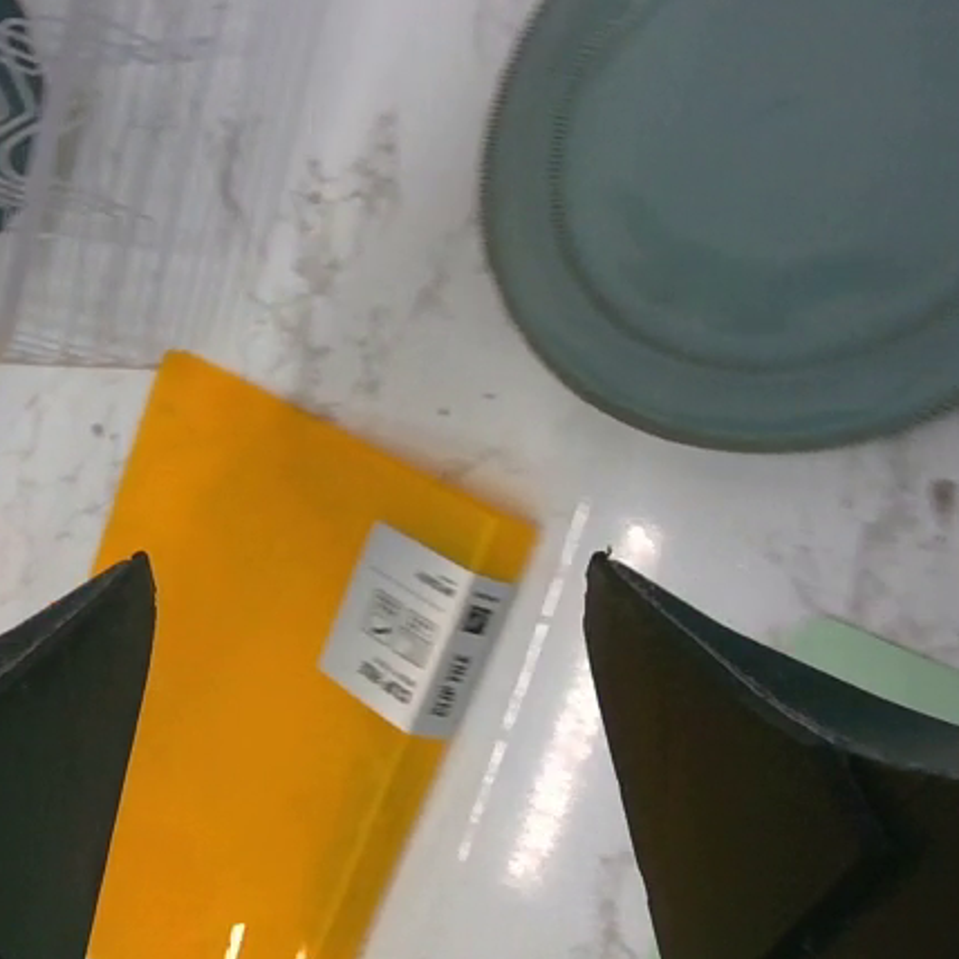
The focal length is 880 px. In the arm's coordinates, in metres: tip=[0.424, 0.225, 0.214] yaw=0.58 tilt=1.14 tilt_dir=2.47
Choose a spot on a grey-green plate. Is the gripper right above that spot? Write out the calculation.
Grey-green plate: pixel (794, 160)
Spot straight below the gripper: (687, 596)
Error right in the image ≈ 0.051 m
Error up in the image ≈ 0.141 m
Image right, in the arm's axes = (cos(yaw), sin(yaw)) = (cos(0.58), sin(0.58)) = (0.836, 0.548)
Image up, in the arm's axes = (-sin(yaw), cos(yaw)) = (-0.548, 0.836)
Move = error right × image right + error up × image up = 0.051 × (0.836, 0.548) + 0.141 × (-0.548, 0.836) = (-0.035, 0.146) m
Goal = tip + move = (0.424, 0.225) + (-0.035, 0.146) = (0.389, 0.371) m
Length of the move = √((-0.035)² + 0.146²) = 0.150 m
Lined up (within 0.02 m)? 0.150 ≥ 0.02, so no
